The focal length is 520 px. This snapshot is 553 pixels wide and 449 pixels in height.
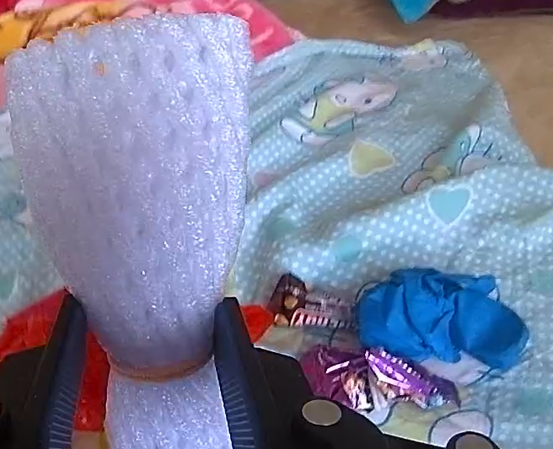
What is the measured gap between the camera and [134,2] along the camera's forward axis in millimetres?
505

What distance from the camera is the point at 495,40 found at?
0.569 metres

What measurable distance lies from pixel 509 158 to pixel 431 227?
10.9 cm

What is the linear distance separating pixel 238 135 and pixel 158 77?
2.2 centimetres

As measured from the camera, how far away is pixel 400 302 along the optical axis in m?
0.252

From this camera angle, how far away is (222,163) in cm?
10.7

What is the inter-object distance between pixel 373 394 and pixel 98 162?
0.618ft

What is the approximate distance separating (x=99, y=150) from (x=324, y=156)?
0.283 meters

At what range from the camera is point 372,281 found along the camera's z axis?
11.59 inches

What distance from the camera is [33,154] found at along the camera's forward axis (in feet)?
0.322

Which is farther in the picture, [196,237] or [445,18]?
[445,18]

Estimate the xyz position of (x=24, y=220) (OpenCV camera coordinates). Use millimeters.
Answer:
(-189, -1, 358)

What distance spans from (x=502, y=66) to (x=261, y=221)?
36.3cm

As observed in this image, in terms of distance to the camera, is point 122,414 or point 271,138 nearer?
point 122,414

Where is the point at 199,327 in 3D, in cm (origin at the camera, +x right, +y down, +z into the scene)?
(-1.7, 2.3, 11.4)

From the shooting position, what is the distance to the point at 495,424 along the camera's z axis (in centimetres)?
22.3

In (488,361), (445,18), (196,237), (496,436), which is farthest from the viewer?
(445,18)

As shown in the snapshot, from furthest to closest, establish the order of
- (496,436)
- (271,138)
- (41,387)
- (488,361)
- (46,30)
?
1. (46,30)
2. (271,138)
3. (488,361)
4. (496,436)
5. (41,387)

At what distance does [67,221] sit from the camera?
101 millimetres

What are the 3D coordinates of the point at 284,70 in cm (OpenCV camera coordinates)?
(1.1, -14.8, 48.9)

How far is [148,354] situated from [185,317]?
1.3 cm

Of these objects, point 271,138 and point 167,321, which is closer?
point 167,321

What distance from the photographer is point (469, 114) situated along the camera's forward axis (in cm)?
42.1
